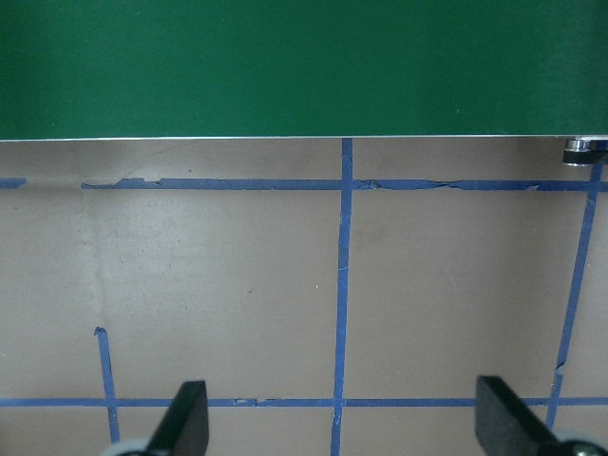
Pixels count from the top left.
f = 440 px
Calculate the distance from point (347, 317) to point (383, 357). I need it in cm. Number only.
6.1
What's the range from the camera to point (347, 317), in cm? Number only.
45.2
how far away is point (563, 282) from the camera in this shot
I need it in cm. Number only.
44.5
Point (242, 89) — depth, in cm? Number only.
32.6
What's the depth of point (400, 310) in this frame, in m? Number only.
0.450
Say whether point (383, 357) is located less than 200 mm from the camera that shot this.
No.
